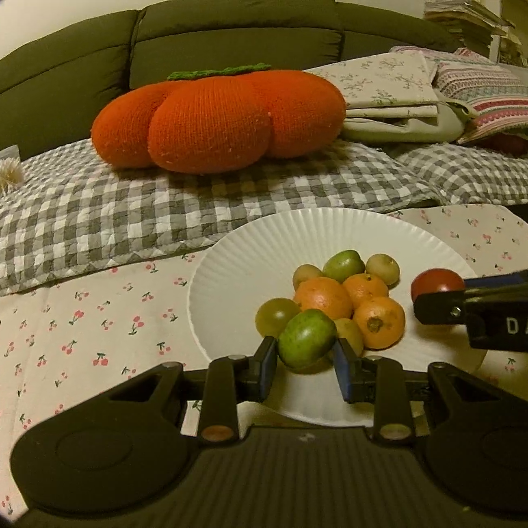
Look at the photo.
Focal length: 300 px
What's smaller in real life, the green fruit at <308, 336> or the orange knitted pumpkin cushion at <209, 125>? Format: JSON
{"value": "green fruit"}

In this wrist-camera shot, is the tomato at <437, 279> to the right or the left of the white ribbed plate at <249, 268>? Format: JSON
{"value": "right"}

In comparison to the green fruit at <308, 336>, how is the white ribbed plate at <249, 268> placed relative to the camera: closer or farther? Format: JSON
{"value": "farther"}

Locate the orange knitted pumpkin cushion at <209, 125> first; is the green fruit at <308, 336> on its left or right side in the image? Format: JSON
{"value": "right"}

